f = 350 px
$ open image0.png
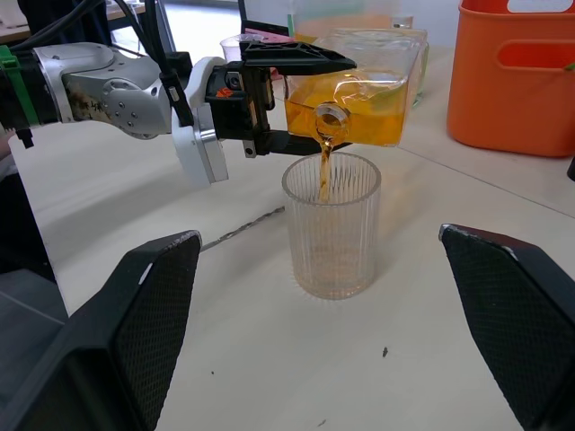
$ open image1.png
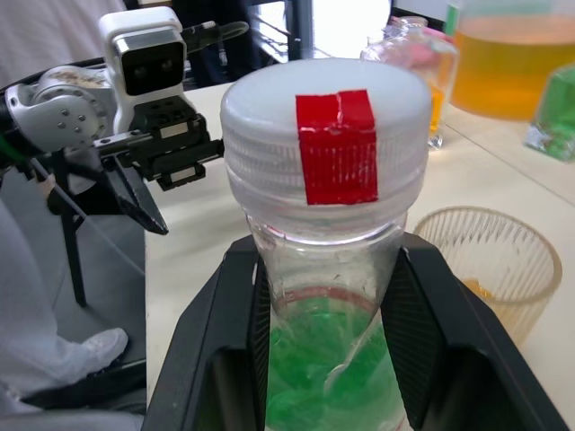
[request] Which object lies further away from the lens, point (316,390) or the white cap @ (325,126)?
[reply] point (316,390)
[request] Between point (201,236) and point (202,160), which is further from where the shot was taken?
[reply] point (201,236)
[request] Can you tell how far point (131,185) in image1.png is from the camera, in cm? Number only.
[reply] 22.9
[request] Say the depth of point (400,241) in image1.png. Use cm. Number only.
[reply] 7.4
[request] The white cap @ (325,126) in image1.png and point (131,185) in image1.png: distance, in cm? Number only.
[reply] 20.5
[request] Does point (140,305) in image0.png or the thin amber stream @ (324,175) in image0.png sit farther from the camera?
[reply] thin amber stream @ (324,175) in image0.png
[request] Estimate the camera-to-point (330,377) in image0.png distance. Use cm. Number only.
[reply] 22.7
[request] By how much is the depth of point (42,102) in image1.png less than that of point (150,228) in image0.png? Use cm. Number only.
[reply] 9.9
